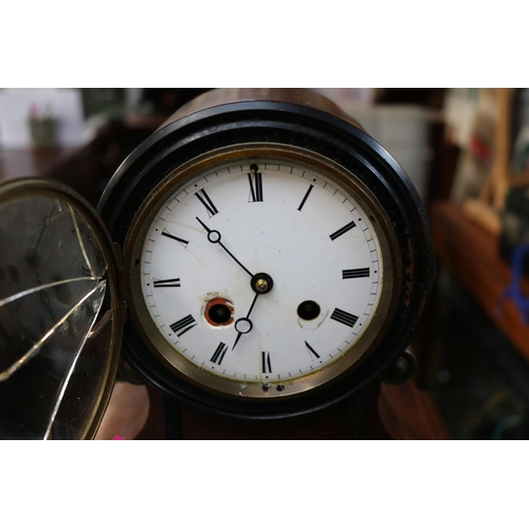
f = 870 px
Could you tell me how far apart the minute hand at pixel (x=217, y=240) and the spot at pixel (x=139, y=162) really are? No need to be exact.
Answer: ~4 cm
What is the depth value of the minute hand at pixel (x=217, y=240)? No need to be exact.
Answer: ~34 cm
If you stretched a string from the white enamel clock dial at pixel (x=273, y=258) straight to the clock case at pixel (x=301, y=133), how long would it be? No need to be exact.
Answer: ~5 cm
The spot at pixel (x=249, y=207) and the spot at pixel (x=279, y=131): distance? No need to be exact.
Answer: ~3 cm
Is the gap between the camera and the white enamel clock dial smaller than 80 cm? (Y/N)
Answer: Y
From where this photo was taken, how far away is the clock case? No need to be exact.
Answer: ~34 cm
